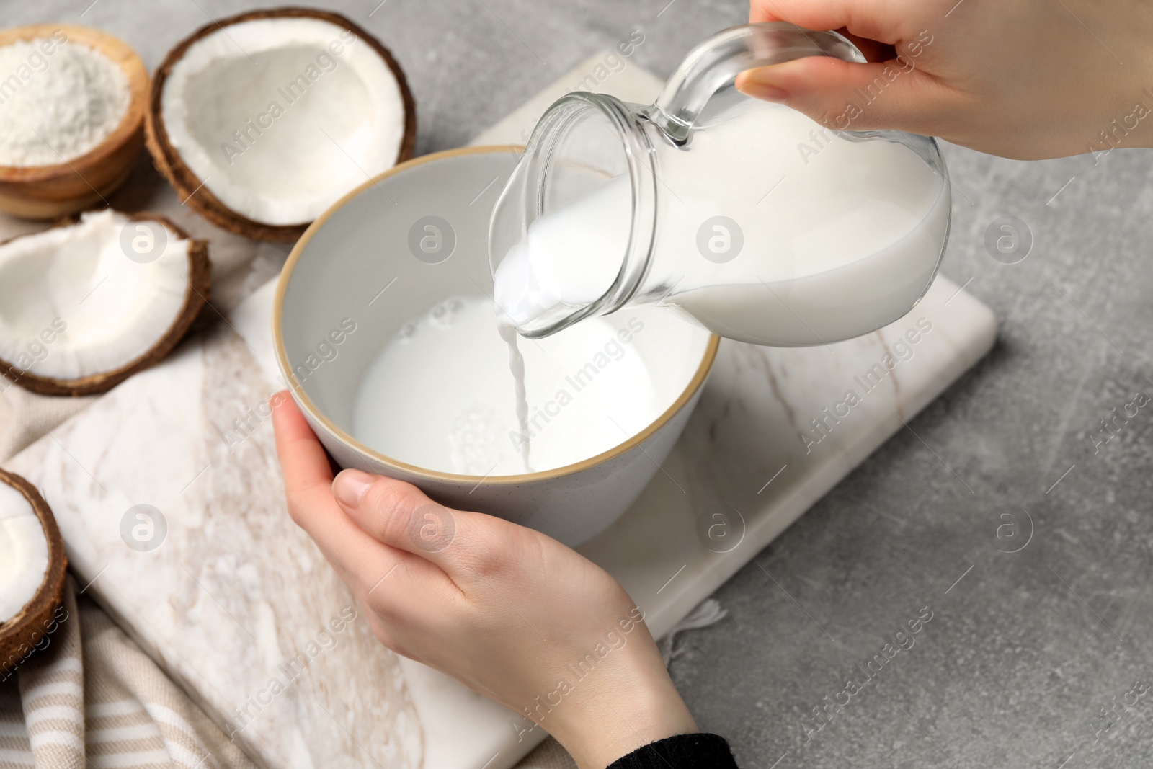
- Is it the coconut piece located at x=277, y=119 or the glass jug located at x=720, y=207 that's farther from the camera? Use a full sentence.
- When the coconut piece located at x=277, y=119 and the glass jug located at x=720, y=207 are compared by camera distance, the farther is the coconut piece.
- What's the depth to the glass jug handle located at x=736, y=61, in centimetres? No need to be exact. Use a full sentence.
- Relative to the camera, the glass jug handle located at x=736, y=61 sits at a depth of 42 centimetres.
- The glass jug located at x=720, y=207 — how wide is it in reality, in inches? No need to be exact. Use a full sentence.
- The real-world width of the glass jug located at x=720, y=207 is close to 3 inches.
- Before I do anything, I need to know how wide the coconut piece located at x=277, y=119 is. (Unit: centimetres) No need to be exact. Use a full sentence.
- The coconut piece located at x=277, y=119 is approximately 10 centimetres in width.
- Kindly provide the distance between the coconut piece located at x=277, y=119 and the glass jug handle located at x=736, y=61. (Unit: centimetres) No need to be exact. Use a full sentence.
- The actual distance between the coconut piece located at x=277, y=119 and the glass jug handle located at x=736, y=61 is close to 29 centimetres.
